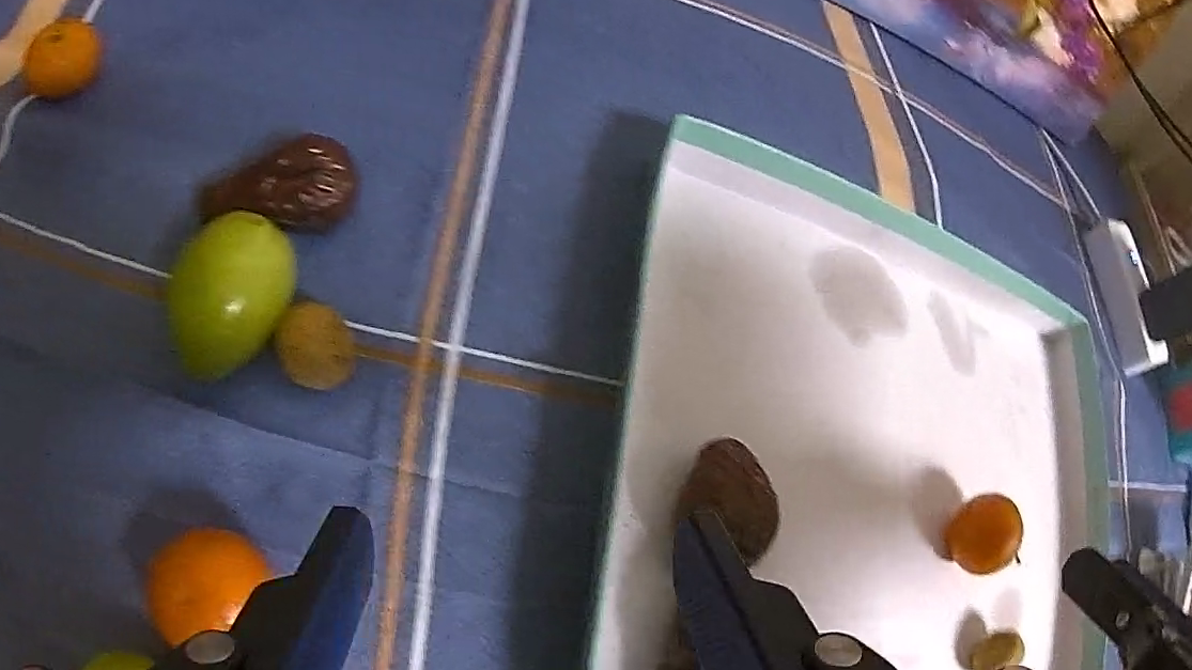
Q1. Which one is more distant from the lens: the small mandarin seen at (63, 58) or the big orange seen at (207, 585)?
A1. the small mandarin

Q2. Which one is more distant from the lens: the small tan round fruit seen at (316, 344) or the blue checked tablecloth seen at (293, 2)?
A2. the blue checked tablecloth

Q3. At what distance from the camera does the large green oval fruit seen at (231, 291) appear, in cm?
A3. 17.2 cm

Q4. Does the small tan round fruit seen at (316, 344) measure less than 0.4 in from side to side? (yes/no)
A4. no

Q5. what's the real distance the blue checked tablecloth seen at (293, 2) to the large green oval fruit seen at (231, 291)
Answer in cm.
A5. 15.6 cm

